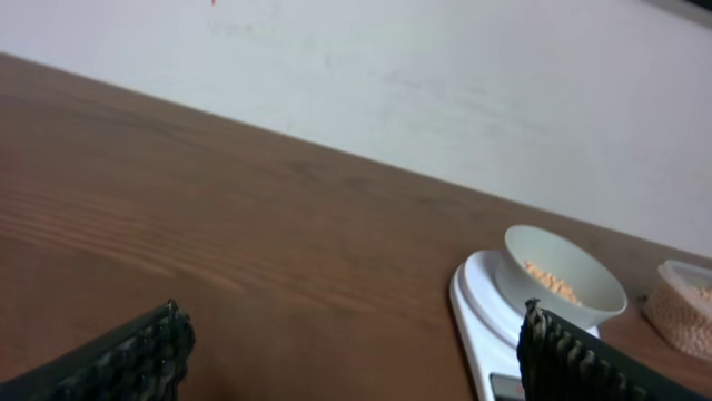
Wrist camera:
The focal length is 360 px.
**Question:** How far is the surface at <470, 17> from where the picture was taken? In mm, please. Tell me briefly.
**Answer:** I'd estimate 520mm.

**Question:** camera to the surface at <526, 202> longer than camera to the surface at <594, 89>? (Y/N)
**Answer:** Y.

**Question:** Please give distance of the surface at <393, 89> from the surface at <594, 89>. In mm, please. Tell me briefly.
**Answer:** Roughly 328mm.

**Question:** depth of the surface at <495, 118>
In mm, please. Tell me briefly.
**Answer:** About 596mm.

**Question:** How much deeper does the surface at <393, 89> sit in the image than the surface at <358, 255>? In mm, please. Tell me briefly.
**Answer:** Approximately 174mm.

